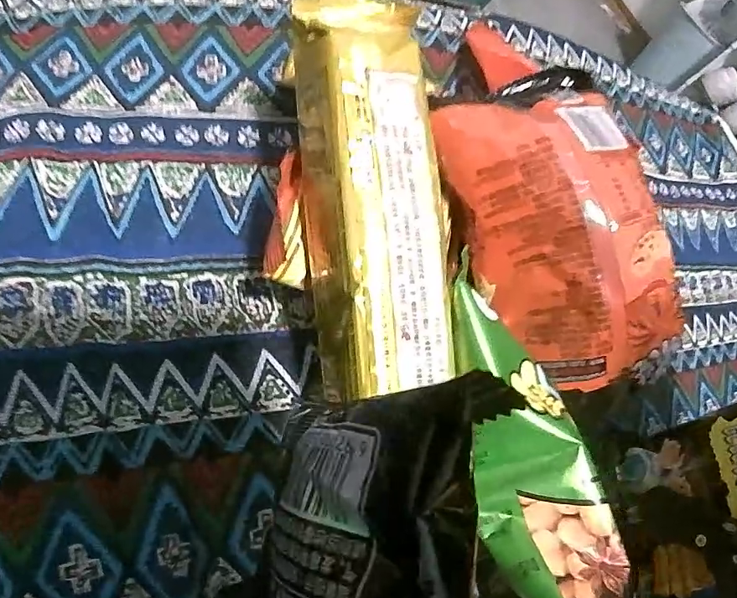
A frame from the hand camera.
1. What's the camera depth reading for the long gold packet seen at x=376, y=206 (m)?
That's 0.144 m.
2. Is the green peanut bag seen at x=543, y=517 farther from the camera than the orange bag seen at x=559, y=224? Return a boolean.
False
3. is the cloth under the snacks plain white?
no, it's patterned, mostly blue
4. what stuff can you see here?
several snack packets on a patterned cloth
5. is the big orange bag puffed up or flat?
puffed up
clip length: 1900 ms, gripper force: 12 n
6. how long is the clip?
1900 ms
